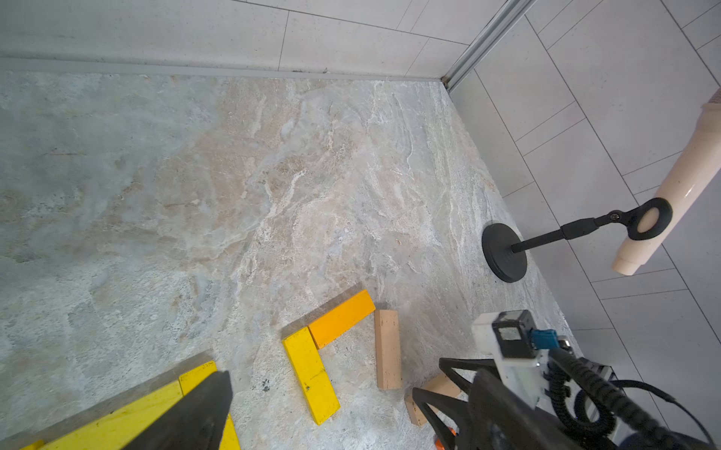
Figure out whether the yellow block at pixel (304, 357) lies left or right of the hand. Answer: left
How deep is the yellow block at pixel (304, 357) relative to the fingertips, in the gripper's pointing direction, in mm? Answer: 125 millimeters
